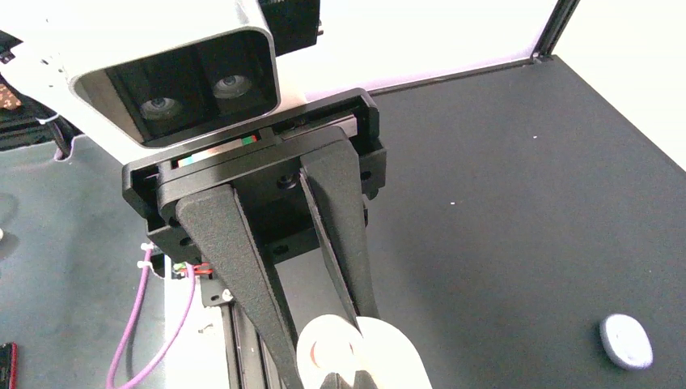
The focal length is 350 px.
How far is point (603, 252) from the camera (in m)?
0.499
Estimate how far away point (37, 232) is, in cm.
52.6
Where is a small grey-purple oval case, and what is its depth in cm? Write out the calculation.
Pixel: (627, 343)
Edge pixels: (604, 350), (647, 334)
Apparent size = √((647 − 604)² + (350 − 334)²) = 46 px
True size ≈ 5.3 cm
Depth = focal length × true size ÷ apparent size = 350 × 5.3 ÷ 46 = 40.3 cm
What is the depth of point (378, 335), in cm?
11.4
